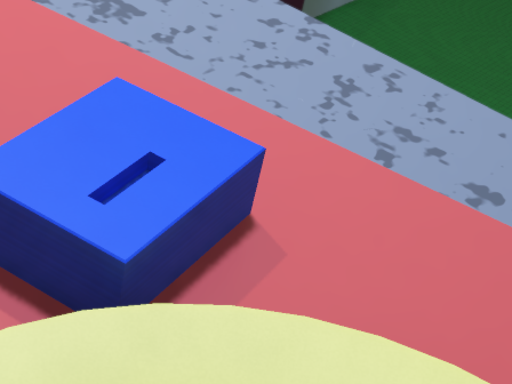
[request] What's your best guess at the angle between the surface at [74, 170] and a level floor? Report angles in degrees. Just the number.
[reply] 0
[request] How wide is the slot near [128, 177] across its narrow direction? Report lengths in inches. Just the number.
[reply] 0.2
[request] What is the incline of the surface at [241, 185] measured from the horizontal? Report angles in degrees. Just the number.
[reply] 90
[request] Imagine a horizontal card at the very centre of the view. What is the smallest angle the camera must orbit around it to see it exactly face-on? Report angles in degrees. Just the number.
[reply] 55
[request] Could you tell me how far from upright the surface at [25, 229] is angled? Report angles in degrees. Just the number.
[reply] 0
